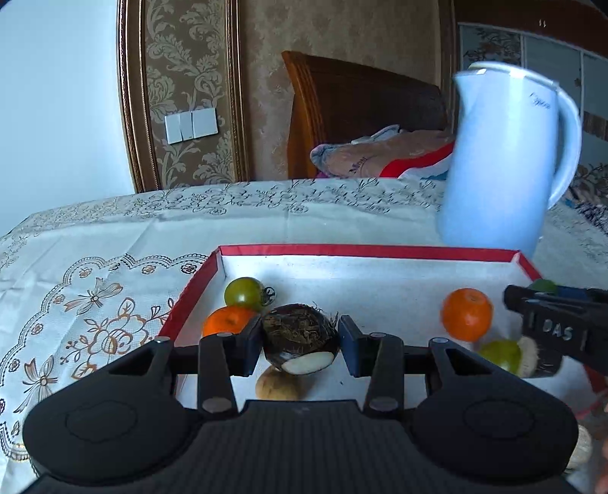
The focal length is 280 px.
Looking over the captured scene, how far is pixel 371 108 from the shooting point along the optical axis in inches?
50.58

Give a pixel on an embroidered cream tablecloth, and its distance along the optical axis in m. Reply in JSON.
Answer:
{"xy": [95, 296], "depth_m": 0.244}

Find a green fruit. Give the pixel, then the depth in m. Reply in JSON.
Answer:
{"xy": [501, 353], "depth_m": 0.146}

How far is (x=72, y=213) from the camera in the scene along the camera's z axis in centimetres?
46.2

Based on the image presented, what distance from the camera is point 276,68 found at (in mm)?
965

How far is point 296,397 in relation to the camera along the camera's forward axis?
0.501 ft

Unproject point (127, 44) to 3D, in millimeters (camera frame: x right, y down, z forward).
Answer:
(-478, -577, 515)

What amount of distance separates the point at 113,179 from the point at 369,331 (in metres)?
0.83

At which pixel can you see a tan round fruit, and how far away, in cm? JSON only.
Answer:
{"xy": [277, 386], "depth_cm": 15.1}

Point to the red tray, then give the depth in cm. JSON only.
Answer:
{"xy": [364, 251], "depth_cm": 25.8}

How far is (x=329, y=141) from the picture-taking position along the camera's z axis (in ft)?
3.63

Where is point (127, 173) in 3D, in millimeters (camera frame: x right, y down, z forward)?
(-513, -235, 711)

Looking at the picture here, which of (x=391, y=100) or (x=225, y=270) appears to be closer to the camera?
(x=225, y=270)

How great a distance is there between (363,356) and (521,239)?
295 millimetres

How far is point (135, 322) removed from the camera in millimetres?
223

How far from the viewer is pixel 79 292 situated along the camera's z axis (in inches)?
10.07

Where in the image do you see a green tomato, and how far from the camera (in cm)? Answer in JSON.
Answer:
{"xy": [243, 292], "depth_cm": 21.4}

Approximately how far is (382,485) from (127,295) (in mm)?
290

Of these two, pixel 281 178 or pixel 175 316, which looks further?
pixel 281 178

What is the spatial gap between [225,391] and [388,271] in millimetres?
221

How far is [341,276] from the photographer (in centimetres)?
26.5

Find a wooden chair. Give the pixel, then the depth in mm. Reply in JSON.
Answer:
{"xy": [360, 110], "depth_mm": 1231}

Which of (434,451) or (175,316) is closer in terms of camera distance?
(434,451)
